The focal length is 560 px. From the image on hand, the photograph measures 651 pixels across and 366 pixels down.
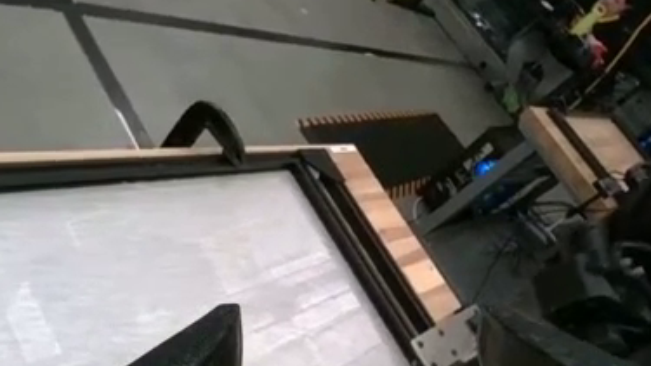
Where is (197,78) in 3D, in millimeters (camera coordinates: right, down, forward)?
(-518, -414, 2285)

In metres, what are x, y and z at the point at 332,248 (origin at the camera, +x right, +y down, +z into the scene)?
(0.008, 0.088, 0.741)

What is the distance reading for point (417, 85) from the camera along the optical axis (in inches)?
155.11

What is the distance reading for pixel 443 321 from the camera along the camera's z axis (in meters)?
0.753

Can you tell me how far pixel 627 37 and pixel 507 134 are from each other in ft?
6.312

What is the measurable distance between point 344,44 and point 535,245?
169.5 cm

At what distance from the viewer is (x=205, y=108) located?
70.2 centimetres

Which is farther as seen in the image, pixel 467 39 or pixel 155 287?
pixel 467 39

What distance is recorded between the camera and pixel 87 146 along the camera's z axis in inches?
67.12

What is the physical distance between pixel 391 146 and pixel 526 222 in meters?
0.774

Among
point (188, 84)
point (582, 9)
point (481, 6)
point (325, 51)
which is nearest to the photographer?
point (188, 84)

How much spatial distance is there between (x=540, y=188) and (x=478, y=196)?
29.65 inches

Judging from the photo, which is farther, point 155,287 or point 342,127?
point 342,127

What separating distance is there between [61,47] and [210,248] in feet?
5.251

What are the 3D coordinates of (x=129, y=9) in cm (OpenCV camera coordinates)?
(-78.6, -68.9, 228.3)

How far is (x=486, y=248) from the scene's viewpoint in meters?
2.474

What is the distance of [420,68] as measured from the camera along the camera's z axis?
13.893 feet

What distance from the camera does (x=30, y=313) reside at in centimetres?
44.0

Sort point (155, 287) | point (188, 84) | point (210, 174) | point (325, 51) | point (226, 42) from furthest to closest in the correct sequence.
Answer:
point (325, 51), point (226, 42), point (188, 84), point (210, 174), point (155, 287)

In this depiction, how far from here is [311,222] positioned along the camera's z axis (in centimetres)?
75.3

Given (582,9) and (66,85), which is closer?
(66,85)

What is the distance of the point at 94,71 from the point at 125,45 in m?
0.244

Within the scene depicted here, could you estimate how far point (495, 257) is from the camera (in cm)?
245.9
